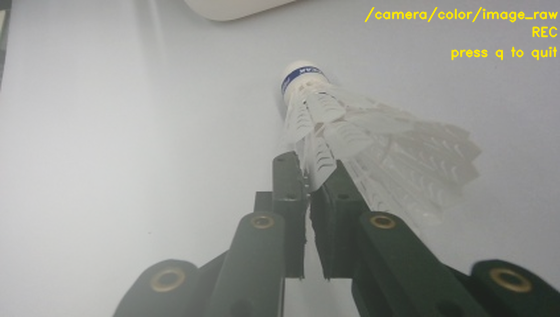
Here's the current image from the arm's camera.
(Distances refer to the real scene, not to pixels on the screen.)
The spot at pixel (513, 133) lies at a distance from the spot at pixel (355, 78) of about 9 cm.
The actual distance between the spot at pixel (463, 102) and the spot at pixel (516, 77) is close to 4 cm.
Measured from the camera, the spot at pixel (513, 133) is 15 cm away.
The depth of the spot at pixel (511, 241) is 13 cm.
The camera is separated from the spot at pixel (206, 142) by 16 cm.
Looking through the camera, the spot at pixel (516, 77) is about 16 cm away.
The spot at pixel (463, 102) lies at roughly 16 cm from the camera.
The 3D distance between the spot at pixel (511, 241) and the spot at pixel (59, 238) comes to 22 cm.
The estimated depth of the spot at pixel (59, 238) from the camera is 15 cm.
